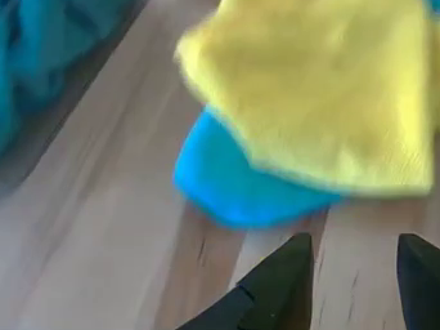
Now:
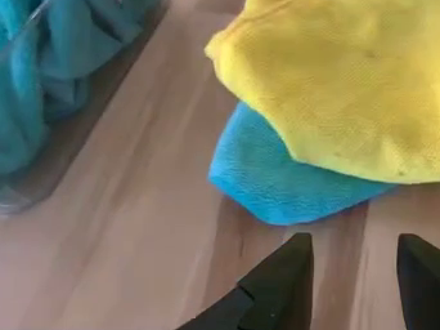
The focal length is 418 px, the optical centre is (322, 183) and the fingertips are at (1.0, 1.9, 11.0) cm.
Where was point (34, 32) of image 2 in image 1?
[4, 26]
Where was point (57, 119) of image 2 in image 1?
[29, 109]
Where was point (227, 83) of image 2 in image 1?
[192, 86]
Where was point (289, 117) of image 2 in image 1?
[252, 121]
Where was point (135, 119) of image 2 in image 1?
[109, 110]
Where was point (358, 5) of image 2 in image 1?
[328, 13]
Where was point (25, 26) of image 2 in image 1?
out of view
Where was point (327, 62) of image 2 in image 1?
[293, 69]
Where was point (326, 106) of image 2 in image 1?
[288, 112]
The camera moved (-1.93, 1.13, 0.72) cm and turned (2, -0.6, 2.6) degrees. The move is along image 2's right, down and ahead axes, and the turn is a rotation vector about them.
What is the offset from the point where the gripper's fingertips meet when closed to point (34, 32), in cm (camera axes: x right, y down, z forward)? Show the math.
Same point in image 1: (4, 26)
Lens distortion: small
With the camera's turn undone = (4, 26) rotated by (-2, 0.6, -2.6) degrees = (8, 58)
Parallax in x = 8 - 34 = -26 px
Pixels from centre = 8 - 322 = -314 px
Depth = (focal length * move right - pixels from centre * move ahead) / parallax = (418 * (-1.93) - (-314) * 0.72) / (-26) = (-806.74 - (-226.08)) / (-26) = -580.66 / (-26) = 22.3 cm
Right of the camera: about -15.6 cm
Down from the camera: about -8.1 cm
Offset = (right, down, depth) - fingertips = (-15.6, -8.1, 22.3) - (1.0, 1.9, 11.0) = (-16.6, -10.0, 11.3) cm
Is that point where the fingertips would close? no
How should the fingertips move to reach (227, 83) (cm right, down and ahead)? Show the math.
Same point in image 1: (192, 86)
Lens distortion: small
With the camera's turn undone = (192, 86) rotated by (-2, 0.6, -2.6) degrees = (194, 107)
Parallax in x = 194 - 227 = -33 px
Pixels from centre = 194 - 322 = -128 px
Depth = (focal length * move right - pixels from centre * move ahead) / parallax = (418 * (-1.93) - (-128) * 0.72) / (-33) = (-806.74 - (-92.16)) / (-33) = -714.58 / (-33) = 21.7 cm
Right of the camera = (x - centre x) * depth / focal length = (227 - 322) * 21.7 / 418 = -4.9 cm
Down from the camera = (y - centre y) * depth / focal length = (83 - 183) * 21.7 / 418 = -5.2 cm
Offset = (right, down, depth) - fingertips = (-4.9, -5.2, 21.7) - (1.0, 1.9, 11.0) = (-5.9, -7.1, 10.7) cm
Is that point where the fingertips would close? no
